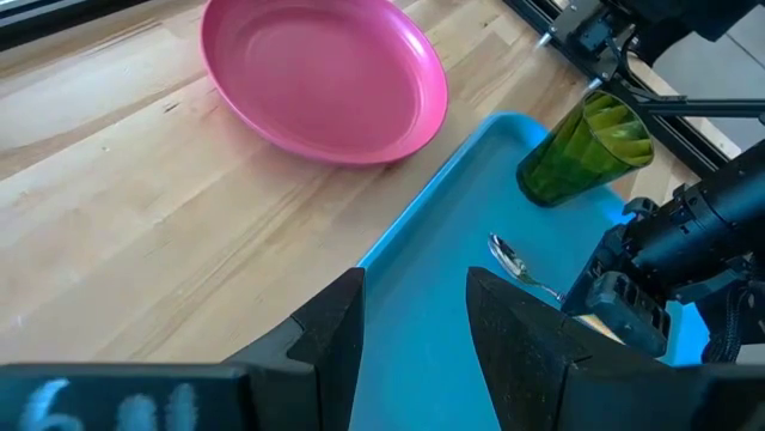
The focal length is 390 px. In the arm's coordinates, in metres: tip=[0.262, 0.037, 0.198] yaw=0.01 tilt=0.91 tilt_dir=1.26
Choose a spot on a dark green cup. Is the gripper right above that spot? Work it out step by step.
Dark green cup: at (595, 147)
Going straight down, the gripper lands at: (293, 375)
Error right in the image ≈ 0.242 m
Error up in the image ≈ 0.198 m
Image right, in the arm's axes = (cos(yaw), sin(yaw)) = (cos(0.01), sin(0.01)) = (1.000, 0.010)
Image up, in the arm's axes = (-sin(yaw), cos(yaw)) = (-0.010, 1.000)
Move = error right · image right + error up · image up = 0.242 · (1.000, 0.010) + 0.198 · (-0.010, 1.000) = (0.240, 0.200) m
Goal = tip + move = (0.262, 0.037) + (0.240, 0.200) = (0.502, 0.237) m
Distance to move = √(0.240² + 0.200²) = 0.312 m
Lined up (within 0.02 m)? 0.312 ≥ 0.02, so no
